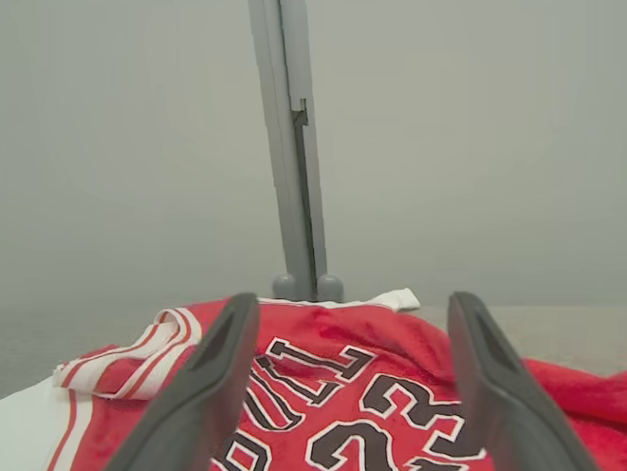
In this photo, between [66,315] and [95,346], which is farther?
[66,315]

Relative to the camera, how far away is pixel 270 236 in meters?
0.717

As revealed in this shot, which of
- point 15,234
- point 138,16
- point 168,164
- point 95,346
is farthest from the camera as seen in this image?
point 15,234

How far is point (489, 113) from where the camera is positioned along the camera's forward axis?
0.592 m

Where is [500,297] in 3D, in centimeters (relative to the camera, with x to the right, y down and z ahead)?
(27.9, 9.3, 68.1)

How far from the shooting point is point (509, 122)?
1.937ft

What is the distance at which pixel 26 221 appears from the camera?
0.780 m

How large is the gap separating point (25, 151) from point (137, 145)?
0.181 m

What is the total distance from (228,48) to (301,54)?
0.312ft

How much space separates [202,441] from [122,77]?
0.683m

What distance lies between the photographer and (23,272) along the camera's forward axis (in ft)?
2.692

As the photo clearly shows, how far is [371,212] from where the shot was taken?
2.207ft

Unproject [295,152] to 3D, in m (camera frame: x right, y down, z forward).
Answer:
(-0.025, -0.117, 0.674)

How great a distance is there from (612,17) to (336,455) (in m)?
0.575

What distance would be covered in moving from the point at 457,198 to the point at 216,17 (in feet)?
1.281

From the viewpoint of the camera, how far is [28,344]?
0.380 meters

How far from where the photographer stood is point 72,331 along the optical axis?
1.304 feet

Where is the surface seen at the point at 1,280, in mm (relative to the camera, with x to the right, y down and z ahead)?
(-538, 79, 837)

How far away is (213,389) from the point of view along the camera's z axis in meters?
0.079

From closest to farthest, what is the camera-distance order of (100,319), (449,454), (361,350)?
(449,454) → (361,350) → (100,319)

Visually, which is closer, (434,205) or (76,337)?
(76,337)

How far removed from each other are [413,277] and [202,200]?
334 mm

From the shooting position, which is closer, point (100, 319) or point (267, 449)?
point (267, 449)
